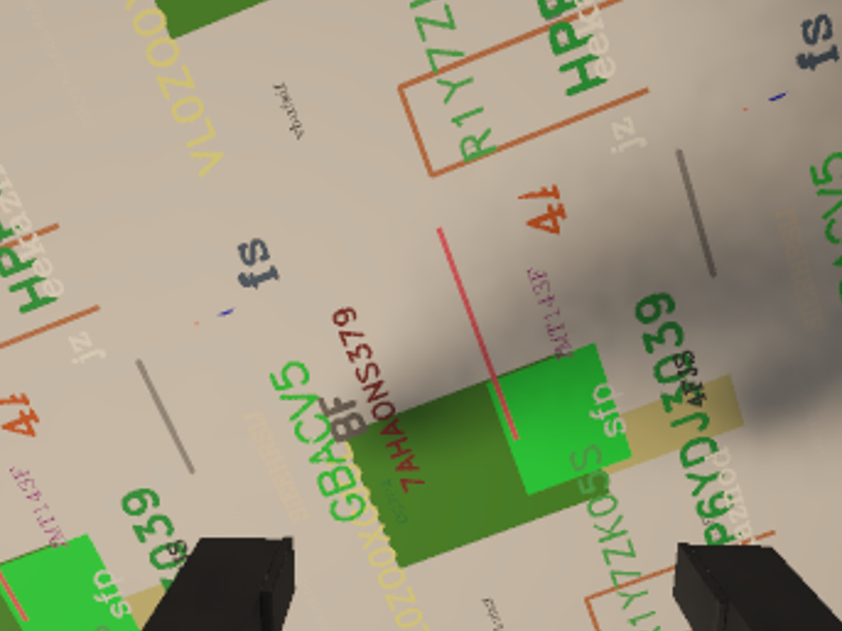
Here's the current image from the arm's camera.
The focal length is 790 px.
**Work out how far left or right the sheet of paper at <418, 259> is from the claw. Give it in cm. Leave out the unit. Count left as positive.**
1.2

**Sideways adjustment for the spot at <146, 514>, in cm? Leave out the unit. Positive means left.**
7.4

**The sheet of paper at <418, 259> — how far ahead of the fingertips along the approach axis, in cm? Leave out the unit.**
4.9

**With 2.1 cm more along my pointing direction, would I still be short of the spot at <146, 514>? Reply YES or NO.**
YES

